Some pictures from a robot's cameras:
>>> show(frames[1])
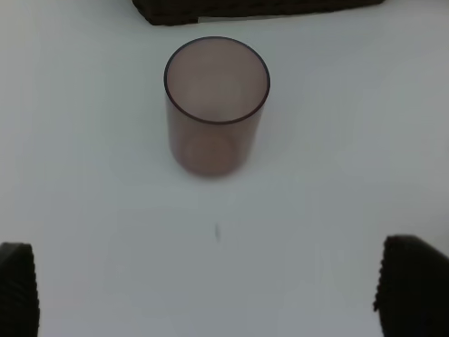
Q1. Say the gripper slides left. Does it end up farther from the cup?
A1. Yes

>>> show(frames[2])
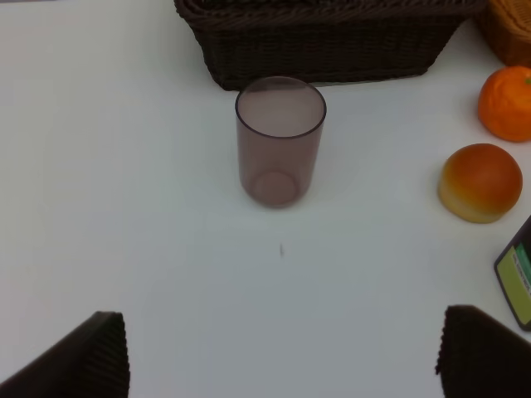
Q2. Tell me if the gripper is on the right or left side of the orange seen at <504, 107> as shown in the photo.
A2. left

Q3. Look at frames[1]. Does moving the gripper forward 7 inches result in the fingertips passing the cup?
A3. No

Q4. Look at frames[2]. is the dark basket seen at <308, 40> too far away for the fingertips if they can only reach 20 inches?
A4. No

